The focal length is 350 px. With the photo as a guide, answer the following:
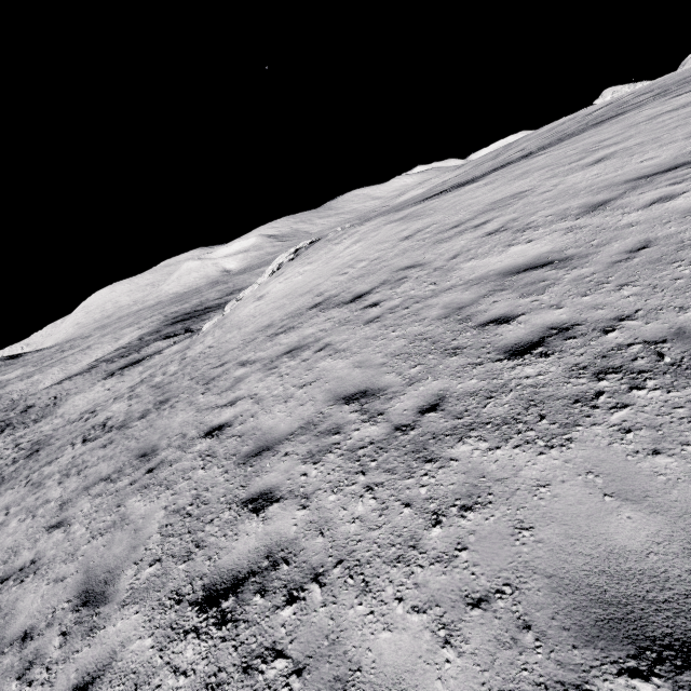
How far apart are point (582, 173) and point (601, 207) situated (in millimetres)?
3530

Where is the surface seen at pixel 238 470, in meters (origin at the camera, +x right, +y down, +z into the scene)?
(-1.58, 1.83, 5.08)

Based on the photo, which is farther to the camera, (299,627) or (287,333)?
(287,333)

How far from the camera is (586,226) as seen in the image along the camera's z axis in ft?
22.1

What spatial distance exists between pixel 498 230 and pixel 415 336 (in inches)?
188

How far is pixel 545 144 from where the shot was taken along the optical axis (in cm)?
1845

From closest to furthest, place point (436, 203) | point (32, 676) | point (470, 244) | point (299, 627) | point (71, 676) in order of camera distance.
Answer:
point (299, 627) < point (71, 676) < point (32, 676) < point (470, 244) < point (436, 203)

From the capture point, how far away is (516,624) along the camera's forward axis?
1.96m

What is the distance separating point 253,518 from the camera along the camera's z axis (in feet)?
12.9

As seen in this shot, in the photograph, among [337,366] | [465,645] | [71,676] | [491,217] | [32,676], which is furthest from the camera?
[491,217]

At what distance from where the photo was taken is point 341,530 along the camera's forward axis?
315 centimetres

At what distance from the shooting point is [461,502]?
9.16ft

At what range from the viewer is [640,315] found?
3.79 m

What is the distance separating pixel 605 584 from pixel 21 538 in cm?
1053

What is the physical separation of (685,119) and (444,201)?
281 inches

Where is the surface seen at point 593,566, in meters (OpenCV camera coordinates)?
(1.44, 1.29, 2.01)

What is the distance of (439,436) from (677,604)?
2006mm

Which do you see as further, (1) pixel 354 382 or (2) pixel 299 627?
(1) pixel 354 382

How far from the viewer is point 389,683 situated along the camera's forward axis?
2.01 metres

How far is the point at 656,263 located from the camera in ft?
14.9

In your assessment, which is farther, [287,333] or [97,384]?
[97,384]

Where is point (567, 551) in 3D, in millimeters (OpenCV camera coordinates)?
(1375, 1274, 2141)

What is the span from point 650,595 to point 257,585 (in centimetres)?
283
